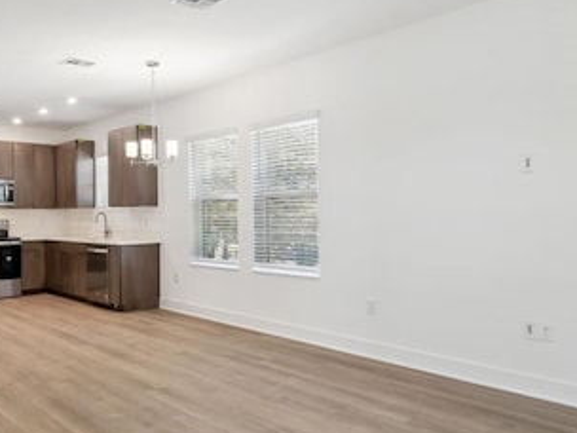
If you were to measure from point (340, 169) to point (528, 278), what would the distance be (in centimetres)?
173

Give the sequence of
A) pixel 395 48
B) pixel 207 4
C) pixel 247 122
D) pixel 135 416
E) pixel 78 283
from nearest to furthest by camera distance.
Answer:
pixel 135 416 → pixel 207 4 → pixel 395 48 → pixel 247 122 → pixel 78 283

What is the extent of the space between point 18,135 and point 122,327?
14.7 ft

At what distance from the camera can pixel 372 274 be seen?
4730 millimetres

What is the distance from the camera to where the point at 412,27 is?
448 cm

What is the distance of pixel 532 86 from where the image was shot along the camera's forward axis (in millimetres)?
3921

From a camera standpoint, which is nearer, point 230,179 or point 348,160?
point 348,160

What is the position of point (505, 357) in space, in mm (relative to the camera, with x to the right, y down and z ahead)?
(1447, 975, 4031)

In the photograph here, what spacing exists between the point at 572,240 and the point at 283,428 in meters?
2.17

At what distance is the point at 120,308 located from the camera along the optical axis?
643 cm

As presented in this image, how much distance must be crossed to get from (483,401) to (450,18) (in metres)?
2.70

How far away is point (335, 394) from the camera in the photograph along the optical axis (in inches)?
148

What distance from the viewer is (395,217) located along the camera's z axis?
4.60 meters

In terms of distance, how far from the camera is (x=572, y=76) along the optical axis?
376 centimetres

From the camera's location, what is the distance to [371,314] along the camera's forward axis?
15.5ft

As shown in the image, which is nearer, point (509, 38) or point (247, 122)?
point (509, 38)

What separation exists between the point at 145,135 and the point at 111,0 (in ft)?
9.64

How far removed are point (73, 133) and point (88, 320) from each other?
3.86 m

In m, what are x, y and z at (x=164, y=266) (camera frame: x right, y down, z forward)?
(-1.62, 0.65, 6.81)

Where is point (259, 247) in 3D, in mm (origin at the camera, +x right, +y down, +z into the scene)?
(-344, 330, 5730)

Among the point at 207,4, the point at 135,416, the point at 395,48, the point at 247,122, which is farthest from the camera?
the point at 247,122

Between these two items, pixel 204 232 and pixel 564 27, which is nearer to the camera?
pixel 564 27

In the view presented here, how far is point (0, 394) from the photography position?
3412mm
